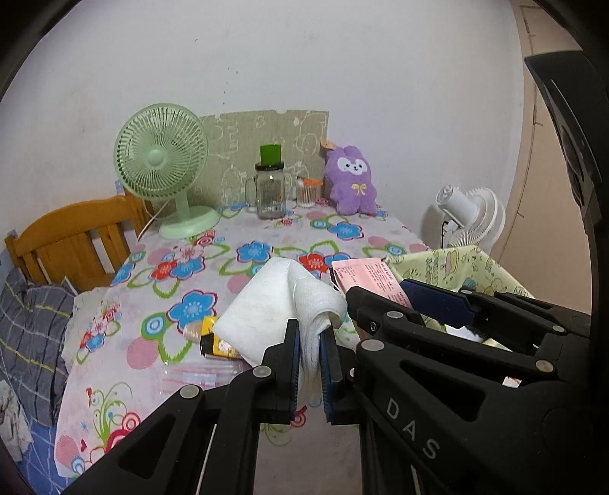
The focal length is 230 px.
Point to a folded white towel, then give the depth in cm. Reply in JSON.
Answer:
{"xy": [274, 304], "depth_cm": 12.9}

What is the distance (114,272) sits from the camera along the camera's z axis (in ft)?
2.175

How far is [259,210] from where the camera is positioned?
22.59 inches

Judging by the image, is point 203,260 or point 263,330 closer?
point 263,330

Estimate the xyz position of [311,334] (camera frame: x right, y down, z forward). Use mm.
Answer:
(2, 29, 98)

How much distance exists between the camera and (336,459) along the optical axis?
0.550 ft

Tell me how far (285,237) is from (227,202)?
29.1 centimetres

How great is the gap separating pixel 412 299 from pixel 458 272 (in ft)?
0.833

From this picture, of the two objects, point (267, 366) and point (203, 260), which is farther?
point (203, 260)

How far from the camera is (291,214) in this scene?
2.031 feet

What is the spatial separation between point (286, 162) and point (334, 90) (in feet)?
0.904

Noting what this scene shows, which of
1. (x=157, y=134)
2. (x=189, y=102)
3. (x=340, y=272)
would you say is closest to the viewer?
(x=340, y=272)

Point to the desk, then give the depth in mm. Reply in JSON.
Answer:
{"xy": [159, 301], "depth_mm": 335}

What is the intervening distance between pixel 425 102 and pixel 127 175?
920 millimetres

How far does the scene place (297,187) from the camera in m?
0.640

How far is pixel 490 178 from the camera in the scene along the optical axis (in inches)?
32.75

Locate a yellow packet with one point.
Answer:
(218, 344)

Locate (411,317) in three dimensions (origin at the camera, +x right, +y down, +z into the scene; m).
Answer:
(0.043, 0.021, 0.088)

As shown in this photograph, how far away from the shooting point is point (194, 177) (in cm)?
43.9

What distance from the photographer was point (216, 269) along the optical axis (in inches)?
16.25
